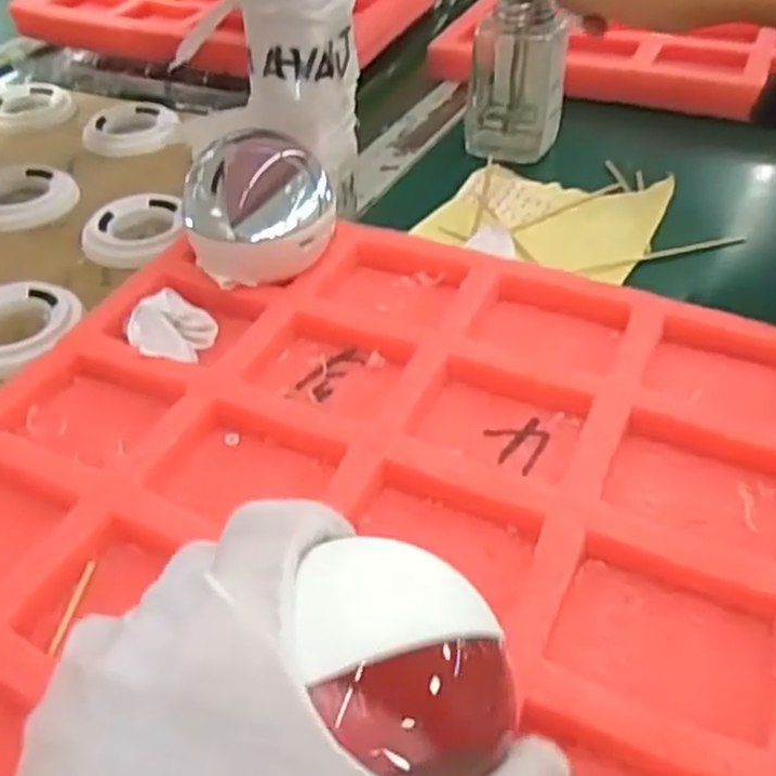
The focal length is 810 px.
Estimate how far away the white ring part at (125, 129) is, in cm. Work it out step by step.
Opposite edges: (84, 127), (177, 126)
True size ≈ 7.0 cm
Size in pixels = √((177 - 84)² + (127 - 126)²) = 93 px
Depth = focal length × true size / size in pixels = 810 × 7.0 / 93 = 61.0 cm
